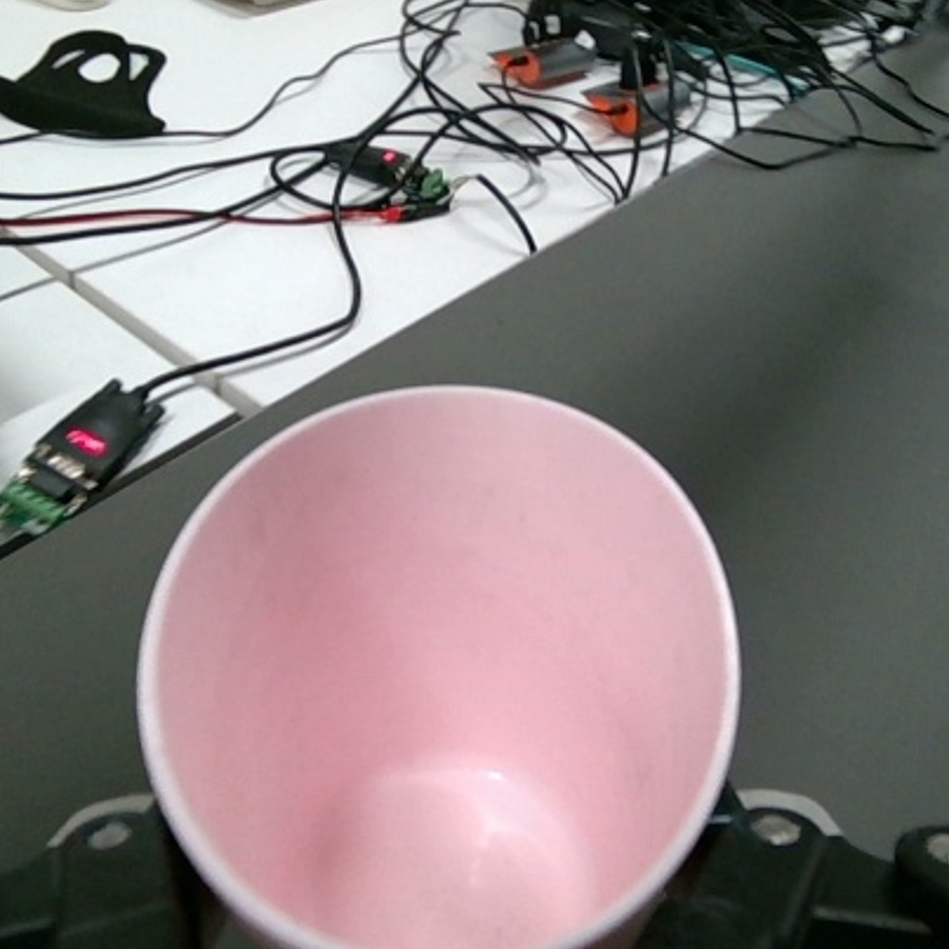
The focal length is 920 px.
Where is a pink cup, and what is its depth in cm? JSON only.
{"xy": [439, 669], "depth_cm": 17.8}
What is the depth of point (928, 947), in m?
0.100
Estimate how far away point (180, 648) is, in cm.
11.8
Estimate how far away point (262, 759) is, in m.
0.152
